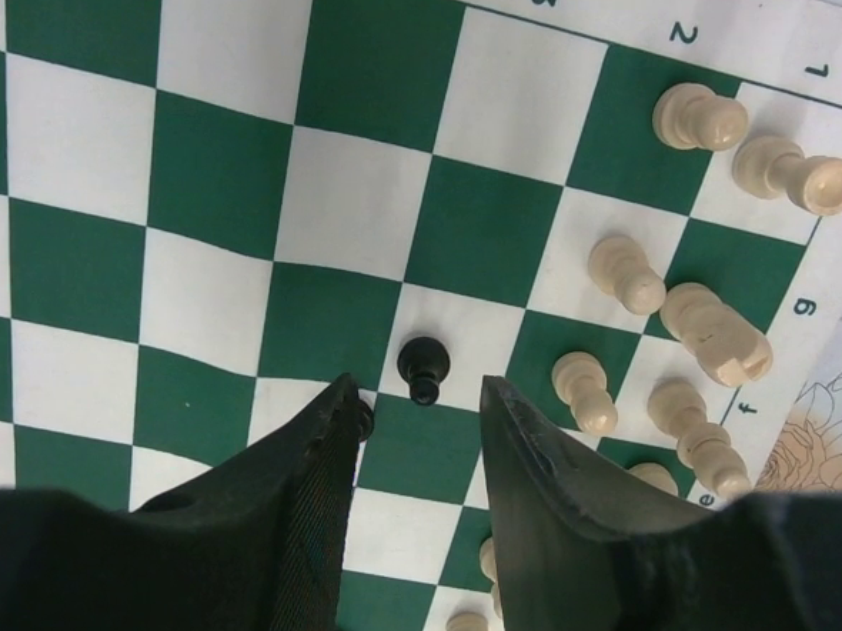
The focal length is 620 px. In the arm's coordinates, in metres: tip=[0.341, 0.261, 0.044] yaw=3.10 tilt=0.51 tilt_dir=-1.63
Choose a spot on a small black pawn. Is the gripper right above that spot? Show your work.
Small black pawn: at (424, 363)
Going straight down, the gripper lands at: (420, 332)
Error right in the picture ~ 0.000 m
Error up in the picture ~ -0.006 m
Picture right, in the arm's axes = (cos(yaw), sin(yaw)) = (cos(3.10), sin(3.10)) = (-0.999, 0.042)
Picture up, in the arm's axes = (-sin(yaw), cos(yaw)) = (-0.042, -0.999)
Move = error right * picture right + error up * picture up = 0.000 * (-0.999, 0.042) + (-0.006) * (-0.042, -0.999) = (0.000, 0.006) m
Target = tip + move = (0.341, 0.261) + (0.000, 0.006) = (0.341, 0.267) m
Length of the move = sqrt(0.000**2 + 0.006**2) = 0.006 m
Lined up (within 0.02 m)? 0.006 < 0.02, so yes
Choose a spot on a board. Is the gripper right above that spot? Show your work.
Board: at (294, 164)
Going straight down, the gripper lands at: (420, 332)
Error right in the picture ~ -0.033 m
Error up in the picture ~ 0.050 m
Picture right, in the arm's axes = (cos(yaw), sin(yaw)) = (cos(3.10), sin(3.10)) = (-0.999, 0.042)
Picture up, in the arm's axes = (-sin(yaw), cos(yaw)) = (-0.042, -0.999)
Move = error right * picture right + error up * picture up = -0.033 * (-0.999, 0.042) + 0.050 * (-0.042, -0.999) = (0.031, -0.051) m
Target = tip + move = (0.341, 0.261) + (0.031, -0.051) = (0.372, 0.210) m
Length of the move = sqrt(0.031**2 + (-0.051)**2) = 0.060 m
Lined up (within 0.02 m)? 0.060 >= 0.02, so no
